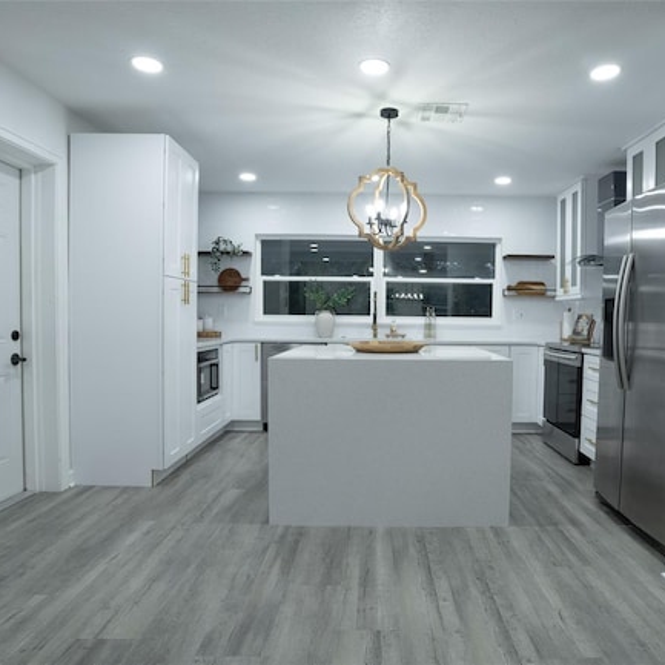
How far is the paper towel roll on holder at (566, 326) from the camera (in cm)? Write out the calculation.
Opposite edges: (570, 307), (564, 340)
Actual size ~ 35.1 cm
Size in the image = sqrt((570 - 564)**2 + (340 - 307)**2) = 34 px
Focal length ~ 560 px
Depth = focal length * actual size / size in the image = 560 * 35.1 / 34 = 578.1 cm
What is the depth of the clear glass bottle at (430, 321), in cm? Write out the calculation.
Opposite edges: (432, 306), (429, 340)
Actual size ~ 37.8 cm
Size in the image = sqrt((432 - 429)**2 + (340 - 306)**2) = 34 px
Depth = focal length * actual size / size in the image = 560 * 37.8 / 34 = 622.6 cm
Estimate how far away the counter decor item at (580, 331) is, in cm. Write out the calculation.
Opposite edges: (585, 312), (578, 345)
Actual size ~ 32.7 cm
Size in the image = sqrt((585 - 578)**2 + (345 - 312)**2) = 34 px
Depth = focal length * actual size / size in the image = 560 * 32.7 / 34 = 538.6 cm
